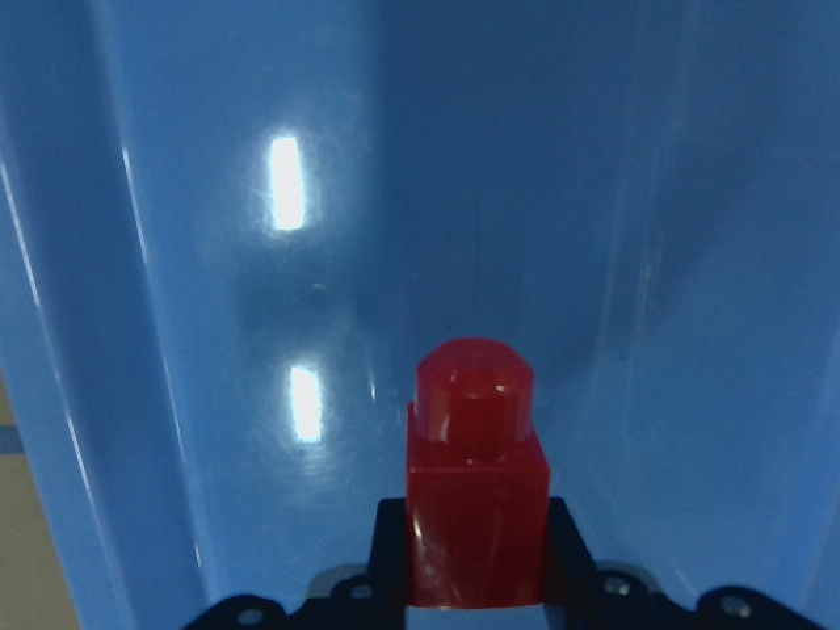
Image vertical correction to aim the jaws at the red block at (477, 505): up
estimated depth of the red block at (477, 505): 129 millimetres
